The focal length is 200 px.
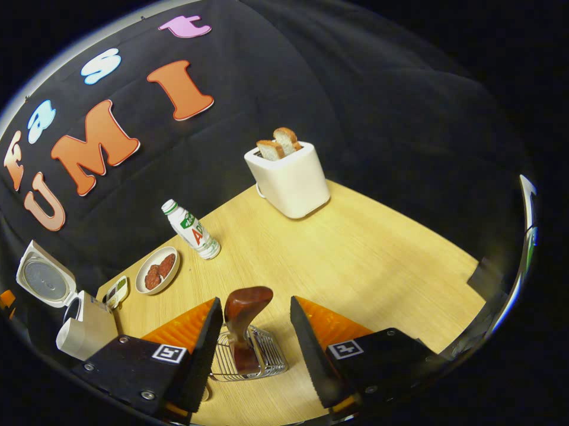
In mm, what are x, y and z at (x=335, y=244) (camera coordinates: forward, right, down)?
(347, 98, 67)

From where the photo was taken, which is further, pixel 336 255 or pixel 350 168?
pixel 350 168

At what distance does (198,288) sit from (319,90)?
35.10 inches

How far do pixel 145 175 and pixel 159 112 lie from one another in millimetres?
273

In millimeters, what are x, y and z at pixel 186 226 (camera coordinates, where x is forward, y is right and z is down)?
(382, -217, 35)

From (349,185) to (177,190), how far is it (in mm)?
797

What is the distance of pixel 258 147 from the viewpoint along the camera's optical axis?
0.439 metres

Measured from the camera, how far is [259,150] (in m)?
0.455

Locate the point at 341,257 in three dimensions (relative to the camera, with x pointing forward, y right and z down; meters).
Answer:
(0.318, 0.102, 0.087)

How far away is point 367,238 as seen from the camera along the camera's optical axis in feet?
1.072

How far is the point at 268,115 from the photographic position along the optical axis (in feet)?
2.060

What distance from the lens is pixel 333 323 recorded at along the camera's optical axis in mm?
98

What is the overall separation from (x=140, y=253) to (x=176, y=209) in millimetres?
577

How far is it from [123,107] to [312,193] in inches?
27.94

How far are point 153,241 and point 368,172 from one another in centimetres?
101.3

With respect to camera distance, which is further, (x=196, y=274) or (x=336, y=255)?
(x=196, y=274)

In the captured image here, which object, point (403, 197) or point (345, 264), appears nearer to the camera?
point (345, 264)

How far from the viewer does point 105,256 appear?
1.949 ft

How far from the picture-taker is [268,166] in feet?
1.181

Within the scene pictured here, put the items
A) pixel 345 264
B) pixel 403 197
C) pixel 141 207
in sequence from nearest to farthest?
pixel 345 264 → pixel 141 207 → pixel 403 197

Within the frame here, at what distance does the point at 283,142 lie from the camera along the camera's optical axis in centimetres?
38.2

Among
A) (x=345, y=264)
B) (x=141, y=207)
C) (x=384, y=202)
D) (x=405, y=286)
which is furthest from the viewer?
(x=384, y=202)

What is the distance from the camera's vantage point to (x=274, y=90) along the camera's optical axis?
0.581m
